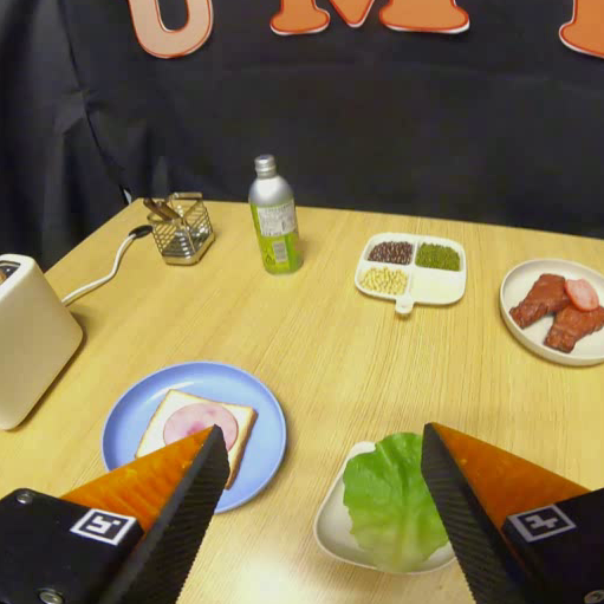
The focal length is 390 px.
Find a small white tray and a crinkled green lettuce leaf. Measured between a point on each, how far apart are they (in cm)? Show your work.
Small white tray: pixel (435, 285), depth ~ 52.4 cm
Crinkled green lettuce leaf: pixel (393, 512), depth ~ 26.5 cm
Difference in the image plane ~ 23.3 cm
Depth difference = 52.4 - 26.5 = 25.9 cm
Distance = sqrt(difference in the image plane**2 + depth difference**2) = sqrt(23.3**2 + 25.9**2) = 34.8 cm
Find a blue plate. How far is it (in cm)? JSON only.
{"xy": [208, 380], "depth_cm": 41.5}
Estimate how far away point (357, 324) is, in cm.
49.8
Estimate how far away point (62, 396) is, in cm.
41.1
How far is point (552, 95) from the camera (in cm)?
50.7
